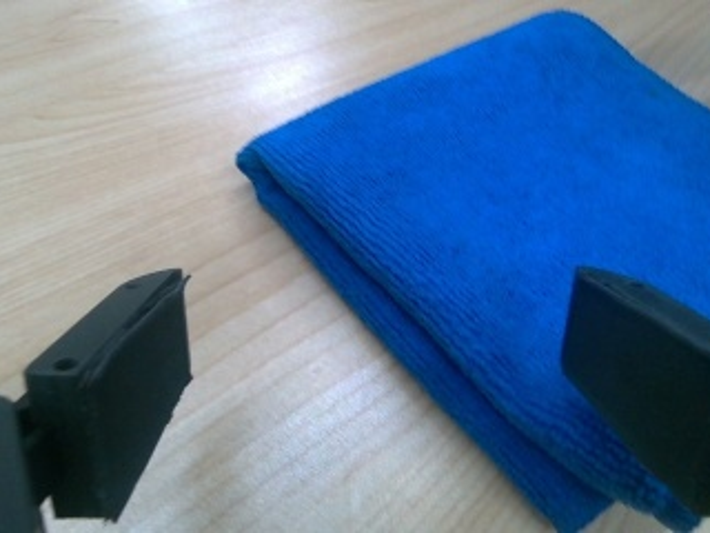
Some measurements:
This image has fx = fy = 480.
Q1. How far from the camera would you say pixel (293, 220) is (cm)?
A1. 15.2 cm.

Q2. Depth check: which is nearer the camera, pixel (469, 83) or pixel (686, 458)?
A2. Pixel (686, 458).

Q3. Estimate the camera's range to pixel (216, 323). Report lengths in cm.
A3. 13.7 cm.

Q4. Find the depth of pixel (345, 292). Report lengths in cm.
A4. 14.1 cm.

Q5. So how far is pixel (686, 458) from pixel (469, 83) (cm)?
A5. 14.6 cm.

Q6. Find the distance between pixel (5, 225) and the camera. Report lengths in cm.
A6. 14.9 cm.

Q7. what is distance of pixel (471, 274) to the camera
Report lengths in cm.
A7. 13.1 cm.

